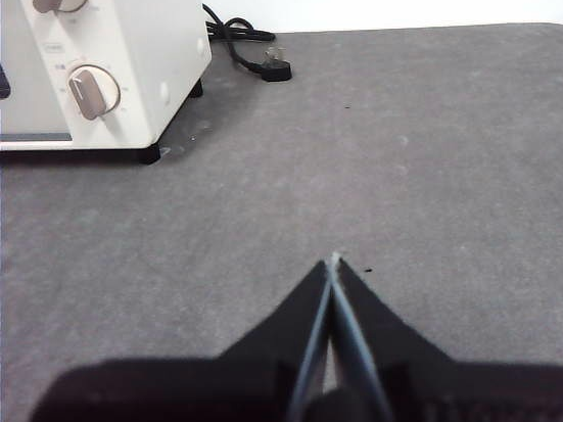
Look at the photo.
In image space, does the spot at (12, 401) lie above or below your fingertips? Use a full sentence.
The spot at (12, 401) appears below the fingertips in the photo.
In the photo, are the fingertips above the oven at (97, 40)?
No.
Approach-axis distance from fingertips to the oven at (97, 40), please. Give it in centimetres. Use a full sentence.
The fingertips would come level with the oven at (97, 40) after a forward move of 22.0 centimetres.
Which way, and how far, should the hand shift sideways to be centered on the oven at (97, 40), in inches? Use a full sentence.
To line the gripper up with the oven at (97, 40), it needs to move 6.5 inches left.
